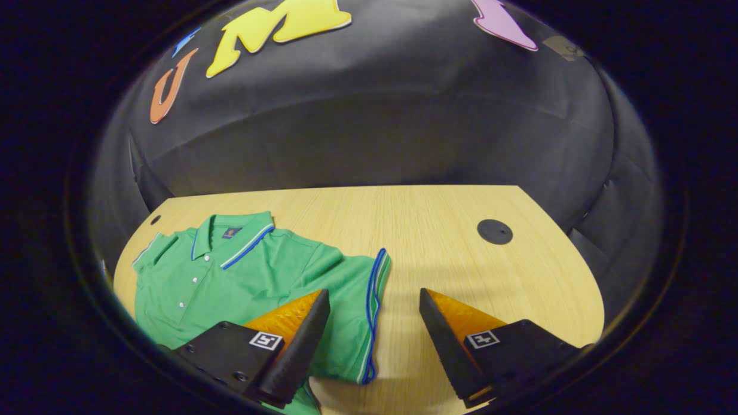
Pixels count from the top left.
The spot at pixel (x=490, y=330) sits 60 mm from the camera.
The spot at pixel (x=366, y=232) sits 239 mm from the camera.
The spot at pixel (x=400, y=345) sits 111 mm from the camera.
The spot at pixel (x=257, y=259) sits 210 mm from the camera.
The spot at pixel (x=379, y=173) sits 343 mm from the camera.
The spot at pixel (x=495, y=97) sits 216 mm from the camera.
